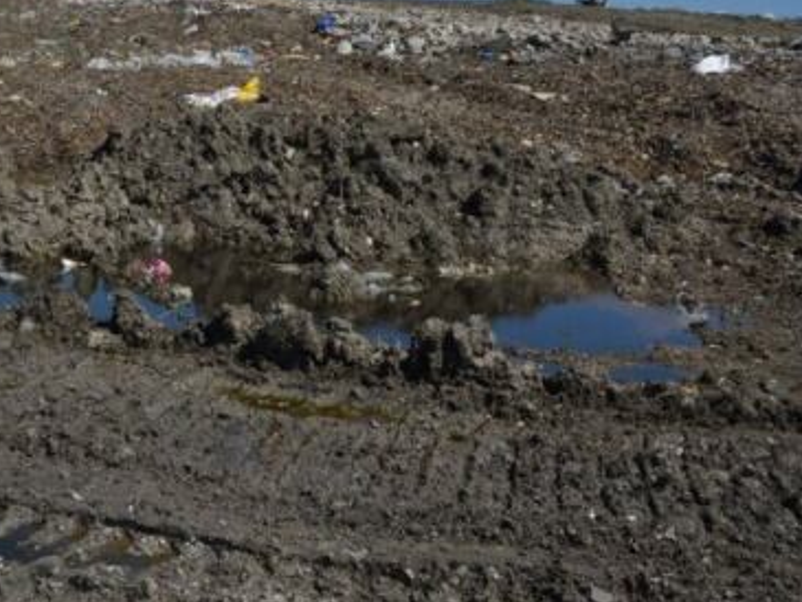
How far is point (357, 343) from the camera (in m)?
6.820
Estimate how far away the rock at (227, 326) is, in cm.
712.7
